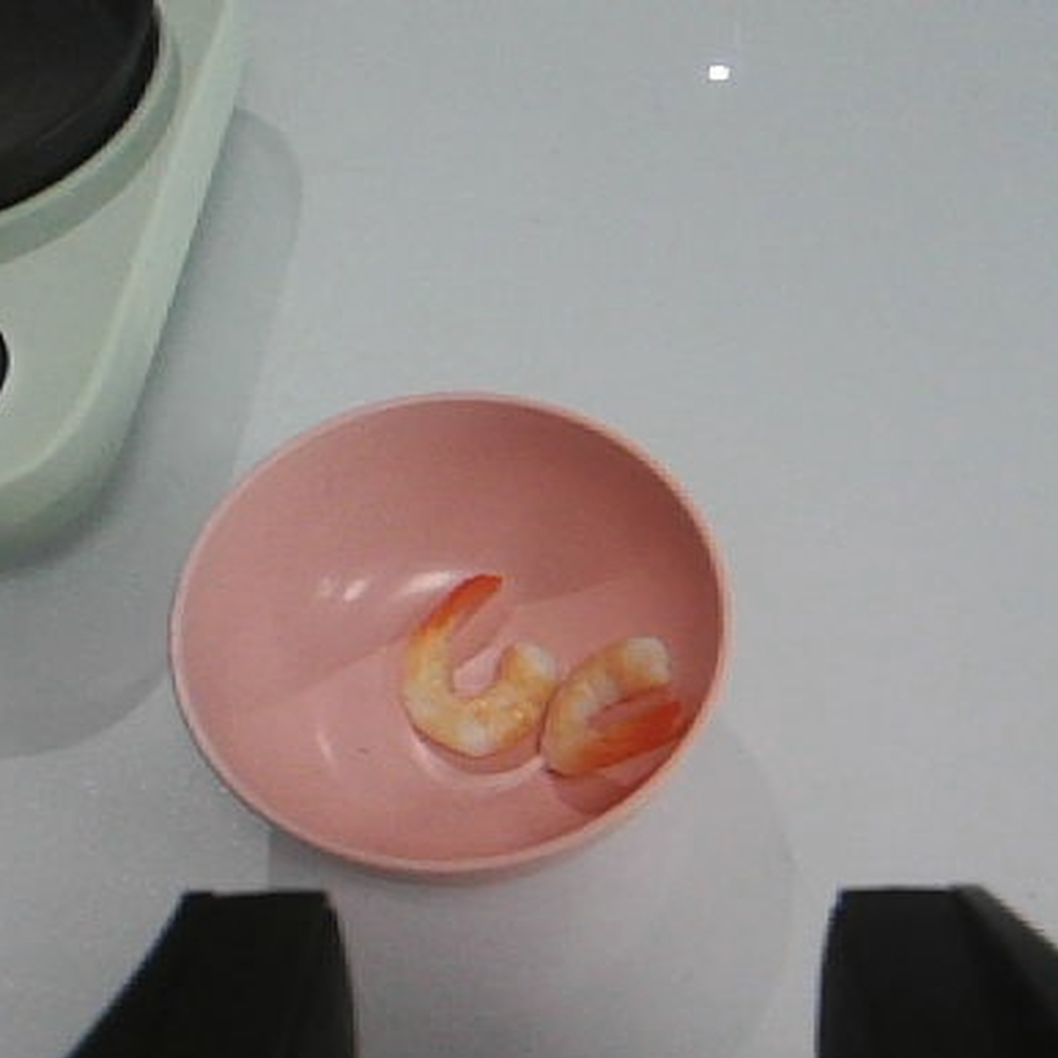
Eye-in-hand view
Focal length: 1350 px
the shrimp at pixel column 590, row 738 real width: 3.8 cm.
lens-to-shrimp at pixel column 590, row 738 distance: 35.5 cm.
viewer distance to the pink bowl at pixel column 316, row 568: 36.6 cm.
